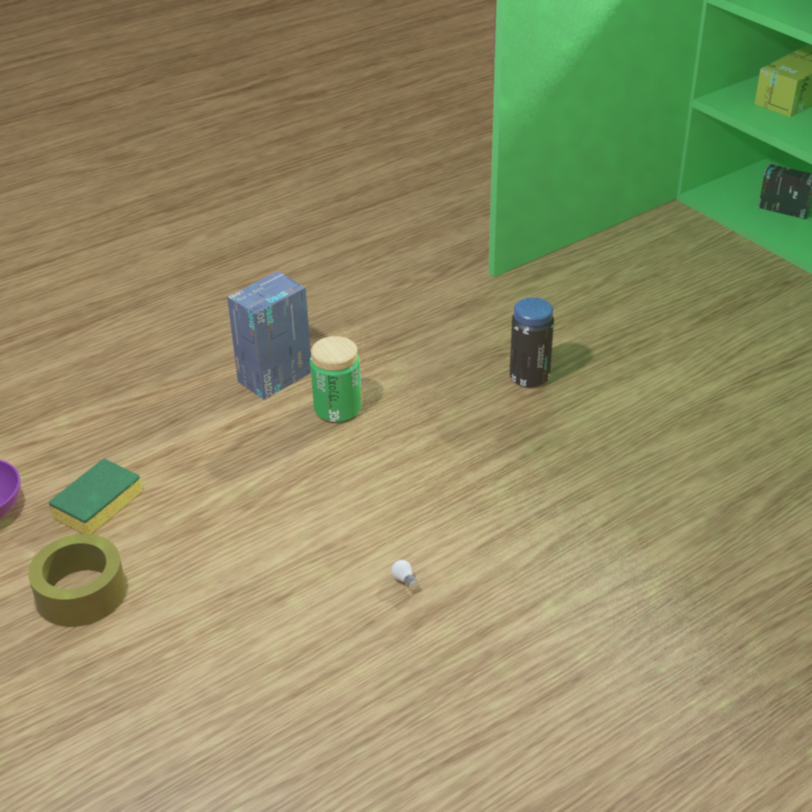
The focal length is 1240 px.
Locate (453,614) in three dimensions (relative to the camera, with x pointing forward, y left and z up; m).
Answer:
(1.486, -0.057, -0.249)

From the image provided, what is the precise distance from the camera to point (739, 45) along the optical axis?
2124 mm

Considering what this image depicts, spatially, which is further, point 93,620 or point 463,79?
point 463,79

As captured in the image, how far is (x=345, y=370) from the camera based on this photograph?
1717 millimetres

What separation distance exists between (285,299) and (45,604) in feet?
1.775

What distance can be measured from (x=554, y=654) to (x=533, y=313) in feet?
1.723

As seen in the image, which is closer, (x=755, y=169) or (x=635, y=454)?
(x=635, y=454)

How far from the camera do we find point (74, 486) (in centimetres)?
163.0

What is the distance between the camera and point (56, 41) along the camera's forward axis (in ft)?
9.413

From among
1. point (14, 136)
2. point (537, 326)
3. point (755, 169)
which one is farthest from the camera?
point (14, 136)

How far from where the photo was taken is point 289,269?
6.857ft

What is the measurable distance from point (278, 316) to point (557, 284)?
0.521 metres

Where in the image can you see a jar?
[531,342]

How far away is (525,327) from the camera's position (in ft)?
5.776

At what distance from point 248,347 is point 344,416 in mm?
171

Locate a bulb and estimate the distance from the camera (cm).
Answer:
[404,573], 151.2 cm

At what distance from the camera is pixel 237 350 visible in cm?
180.3

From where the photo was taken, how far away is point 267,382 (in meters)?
1.801

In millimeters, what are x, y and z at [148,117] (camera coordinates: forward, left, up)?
(2550, 528, 592)
